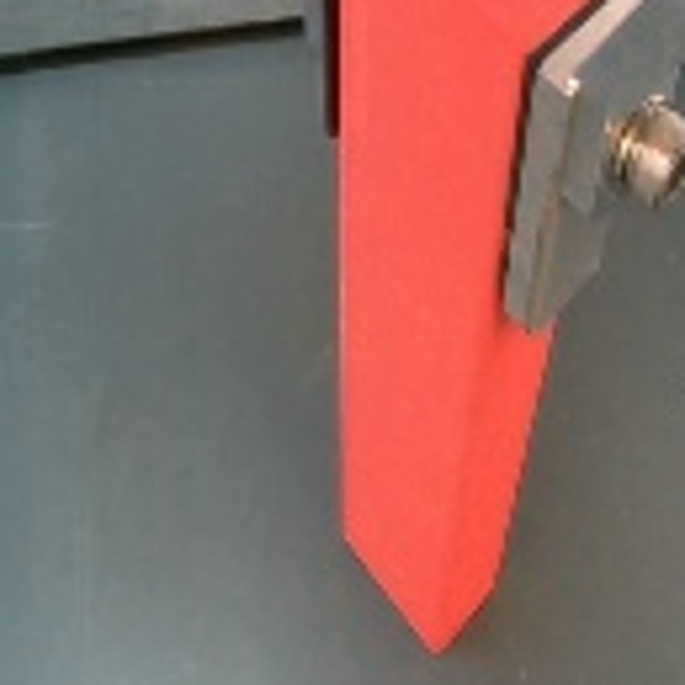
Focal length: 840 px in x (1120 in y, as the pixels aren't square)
pixel x=427, y=119 vs pixel x=379, y=602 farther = Pixel x=379, y=602.
farther object (pixel x=485, y=140 | pixel x=390, y=347) = Pixel x=390, y=347.
pixel x=225, y=50 distance to camera = 35.6 cm.
range to pixel x=55, y=639 = 23.2 cm.
viewer distance to pixel x=273, y=61 = 35.2 cm.
est. distance pixel x=379, y=602 to pixel x=55, y=639 = 8.9 cm.
3D distance between pixel x=390, y=347 and pixel x=485, y=140 = 5.5 cm.
